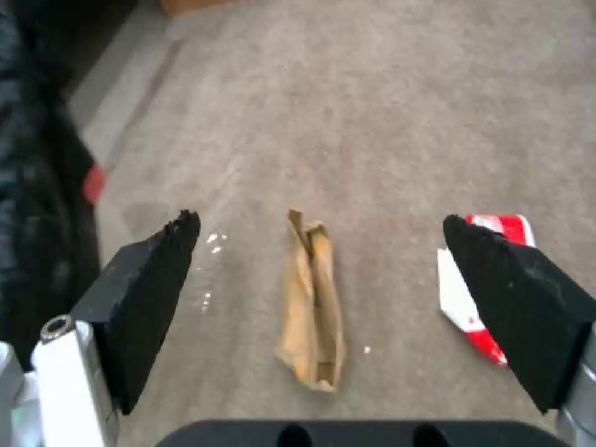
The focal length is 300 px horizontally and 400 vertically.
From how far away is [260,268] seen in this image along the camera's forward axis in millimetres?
468

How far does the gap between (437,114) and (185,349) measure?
0.498m

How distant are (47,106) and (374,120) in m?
0.468

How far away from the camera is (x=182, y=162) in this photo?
64.1 cm

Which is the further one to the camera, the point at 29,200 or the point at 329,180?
the point at 329,180

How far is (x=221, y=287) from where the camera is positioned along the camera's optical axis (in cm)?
47.0

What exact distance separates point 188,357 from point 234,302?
86 millimetres

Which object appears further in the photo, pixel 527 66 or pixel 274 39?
pixel 274 39

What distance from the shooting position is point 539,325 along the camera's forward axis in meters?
0.081

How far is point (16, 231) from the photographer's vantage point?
180mm

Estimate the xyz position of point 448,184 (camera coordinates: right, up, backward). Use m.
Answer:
(0.223, 0.046, -0.449)

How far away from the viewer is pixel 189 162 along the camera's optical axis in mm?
633

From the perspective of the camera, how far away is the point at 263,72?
0.718 meters

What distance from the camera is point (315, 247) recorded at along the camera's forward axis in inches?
15.65

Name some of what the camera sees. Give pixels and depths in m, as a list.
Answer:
- brown paper bag (313, 298): 0.372 m

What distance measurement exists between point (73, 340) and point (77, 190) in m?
0.224

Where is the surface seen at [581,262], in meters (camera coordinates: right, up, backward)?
(0.332, -0.034, -0.353)

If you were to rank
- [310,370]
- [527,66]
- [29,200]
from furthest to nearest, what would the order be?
[527,66]
[310,370]
[29,200]
